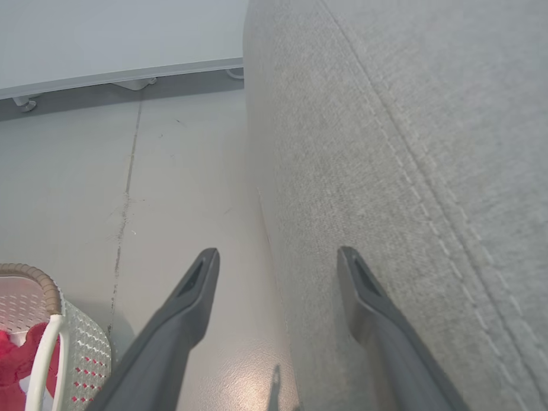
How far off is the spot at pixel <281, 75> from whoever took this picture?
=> about 18 centimetres
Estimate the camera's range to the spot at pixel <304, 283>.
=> about 14 centimetres
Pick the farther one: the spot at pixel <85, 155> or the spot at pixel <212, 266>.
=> the spot at pixel <85, 155>
